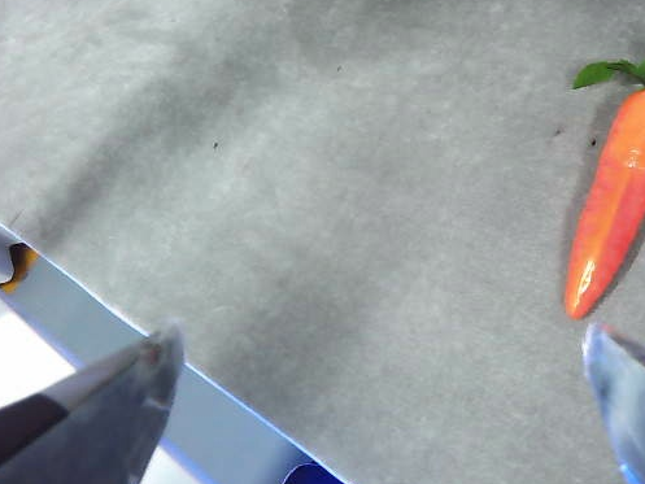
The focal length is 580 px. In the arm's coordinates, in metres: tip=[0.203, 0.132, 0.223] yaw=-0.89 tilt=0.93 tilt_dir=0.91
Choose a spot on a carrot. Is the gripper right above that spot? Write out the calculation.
Carrot: pixel (626, 196)
Spot straight below the gripper: (506, 472)
Offset right in the picture ≈ 0.084 m
Offset up in the picture ≈ 0.135 m
Picture right, in the arm's axes = (cos(yaw), sin(yaw)) = (cos(-0.89), sin(-0.89)) = (0.629, -0.777)
Picture up, in the arm's axes = (-sin(yaw), cos(yaw)) = (0.777, 0.629)
Move = offset right × picture right + offset up × picture up = 0.084 × (0.629, -0.777) + 0.135 × (0.777, 0.629) = (0.158, 0.020) m
New position = tip + move = (0.203, 0.132) + (0.158, 0.020) = (0.361, 0.152) m
Distance to move = √(0.158² + 0.020²) = 0.159 m
Lined up (within 0.02 m)? 0.159 ≥ 0.02, so no
